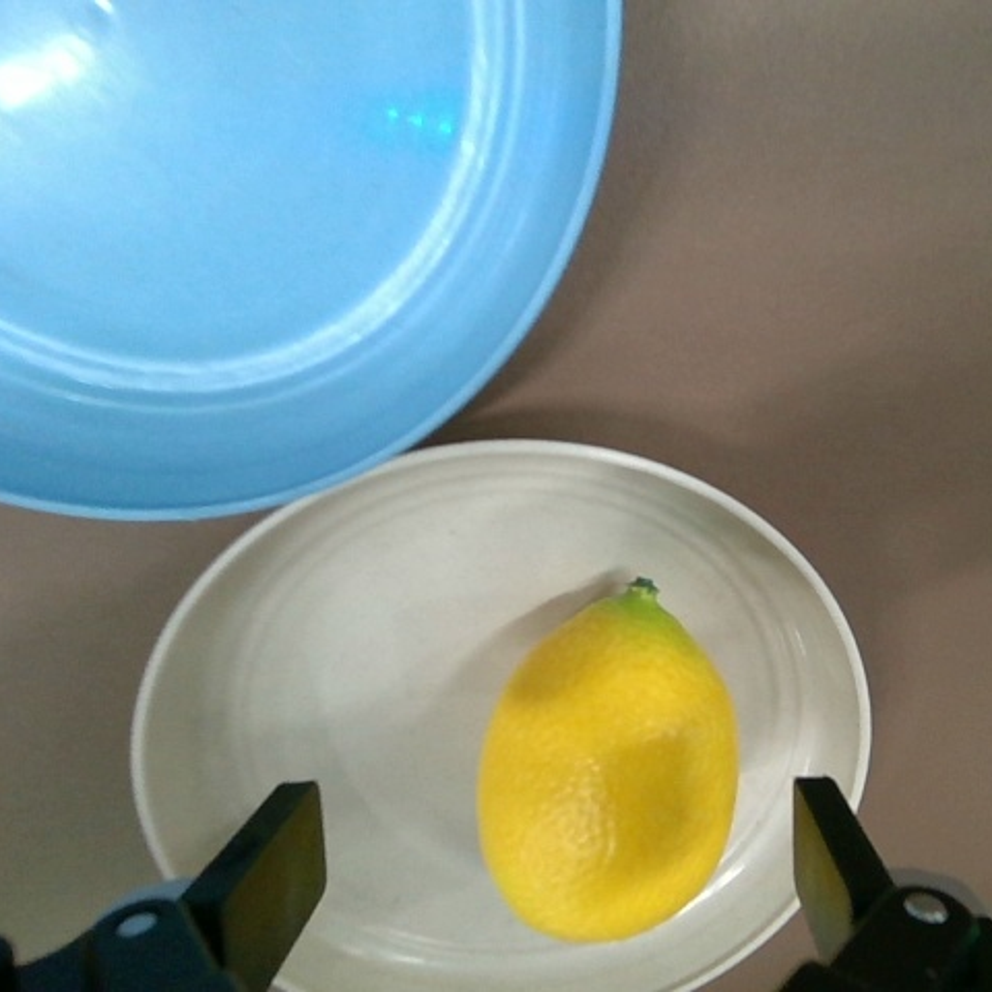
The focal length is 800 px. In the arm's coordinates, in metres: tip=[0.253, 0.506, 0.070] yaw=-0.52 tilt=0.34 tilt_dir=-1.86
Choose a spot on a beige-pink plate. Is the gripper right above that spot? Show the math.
Beige-pink plate: pixel (215, 641)
Going straight down, the gripper lands at: (553, 668)
Offset right in the image ≈ -0.086 m
Offset up in the image ≈ 0.004 m
Image right, in the arm's axes = (cos(yaw), sin(yaw)) = (cos(-0.52), sin(-0.52)) = (0.868, -0.497)
Image up, in the arm's axes = (-sin(yaw), cos(yaw)) = (0.497, 0.868)
Move = offset right × image right + offset up × image up = -0.086 × (0.868, -0.497) + 0.004 × (0.497, 0.868) = (-0.073, 0.046) m
Target = tip + move = (0.253, 0.506) + (-0.073, 0.046) = (0.180, 0.552) m
Length of the move = √((-0.073)² + 0.046²) = 0.086 m
Lined up (within 0.02 m)? 0.086 ≥ 0.02, so no
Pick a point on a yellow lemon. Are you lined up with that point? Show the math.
Yellow lemon: pixel (612, 769)
Going straight down, the gripper lands at: (553, 668)
Offset right in the image ≈ 0.012 m
Offset up in the image ≈ -0.014 m
Image right, in the arm's axes = (cos(yaw), sin(yaw)) = (cos(-0.52), sin(-0.52)) = (0.868, -0.497)
Image up, in the arm's axes = (-sin(yaw), cos(yaw)) = (0.497, 0.868)
Move = offset right × image right + offset up × image up = 0.012 × (0.868, -0.497) + (-0.014) × (0.497, 0.868) = (0.003, -0.018) m
Target = tip + move = (0.253, 0.506) + (0.003, -0.018) = (0.256, 0.488) m
Length of the move = √(0.003² + (-0.018)²) = 0.018 m
Lined up (within 0.02 m)? 0.018 < 0.02, so yes
